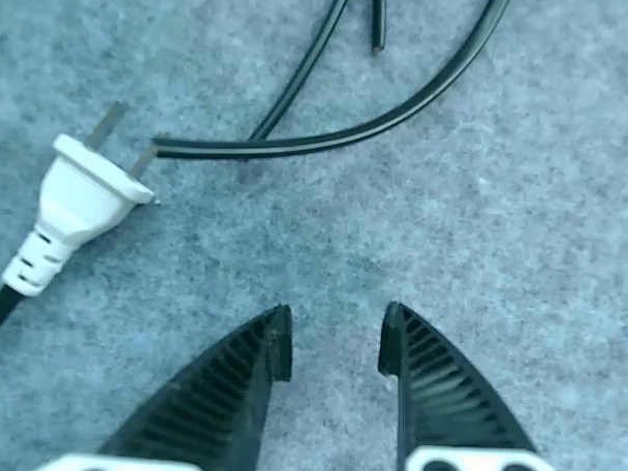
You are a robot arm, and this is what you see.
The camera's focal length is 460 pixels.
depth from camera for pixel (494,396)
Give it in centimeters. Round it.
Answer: 9
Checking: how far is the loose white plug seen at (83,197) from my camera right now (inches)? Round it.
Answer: 4
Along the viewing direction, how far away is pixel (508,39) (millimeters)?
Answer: 133
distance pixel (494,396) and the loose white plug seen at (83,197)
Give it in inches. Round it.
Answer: 4
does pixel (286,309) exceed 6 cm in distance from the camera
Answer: yes
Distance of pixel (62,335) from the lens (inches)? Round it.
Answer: 5
